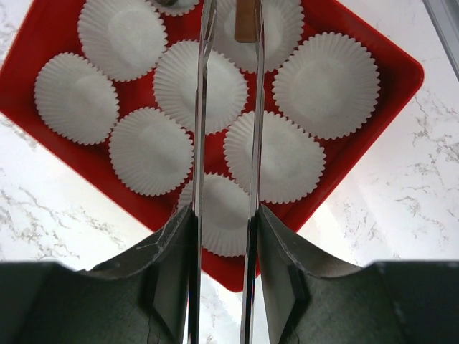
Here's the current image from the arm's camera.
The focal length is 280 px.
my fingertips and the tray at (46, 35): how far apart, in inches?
Distance is 8.0 in.
